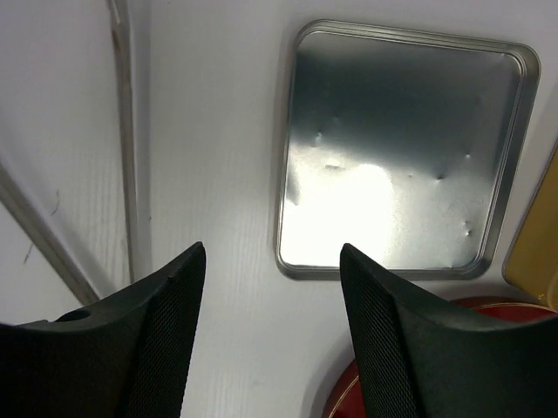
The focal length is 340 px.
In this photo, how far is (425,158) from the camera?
26.5 cm

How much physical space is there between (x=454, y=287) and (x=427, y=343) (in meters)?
0.269

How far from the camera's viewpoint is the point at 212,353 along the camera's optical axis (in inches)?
11.23

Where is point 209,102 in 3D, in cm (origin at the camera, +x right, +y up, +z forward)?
(-4.8, 7.4, 23.2)

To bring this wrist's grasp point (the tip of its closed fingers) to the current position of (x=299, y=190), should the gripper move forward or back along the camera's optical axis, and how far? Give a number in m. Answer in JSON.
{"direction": "forward", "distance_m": 0.109}

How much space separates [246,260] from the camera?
0.267 metres

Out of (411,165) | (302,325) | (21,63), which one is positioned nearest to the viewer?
(21,63)

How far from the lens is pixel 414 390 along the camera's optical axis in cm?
7.3

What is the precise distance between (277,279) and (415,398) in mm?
205

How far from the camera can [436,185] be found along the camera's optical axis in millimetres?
272

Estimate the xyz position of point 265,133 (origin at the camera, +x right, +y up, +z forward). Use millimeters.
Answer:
(-10, 55, 242)

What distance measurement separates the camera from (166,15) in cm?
21.4

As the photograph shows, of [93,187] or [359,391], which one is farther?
[359,391]

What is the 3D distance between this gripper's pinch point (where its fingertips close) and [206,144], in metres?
0.121

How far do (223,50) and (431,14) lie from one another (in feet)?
0.478

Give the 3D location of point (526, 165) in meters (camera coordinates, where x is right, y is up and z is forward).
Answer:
(0.202, 0.037, 0.278)

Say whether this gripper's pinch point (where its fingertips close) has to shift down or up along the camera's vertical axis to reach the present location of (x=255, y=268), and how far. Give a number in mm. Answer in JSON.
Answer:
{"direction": "down", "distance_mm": 27}

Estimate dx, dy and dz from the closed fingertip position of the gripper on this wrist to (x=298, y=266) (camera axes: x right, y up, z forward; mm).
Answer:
(18, -27, 125)

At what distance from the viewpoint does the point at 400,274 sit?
28.6cm

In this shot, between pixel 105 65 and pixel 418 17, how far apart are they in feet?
0.696

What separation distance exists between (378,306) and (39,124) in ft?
0.780

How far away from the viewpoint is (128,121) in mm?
228

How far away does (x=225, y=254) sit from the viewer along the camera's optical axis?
263 millimetres

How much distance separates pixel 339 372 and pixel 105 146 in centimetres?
26.8

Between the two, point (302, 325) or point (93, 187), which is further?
point (302, 325)

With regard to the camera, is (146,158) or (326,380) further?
(326,380)

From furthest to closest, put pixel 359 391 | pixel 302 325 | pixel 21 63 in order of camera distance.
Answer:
pixel 359 391, pixel 302 325, pixel 21 63
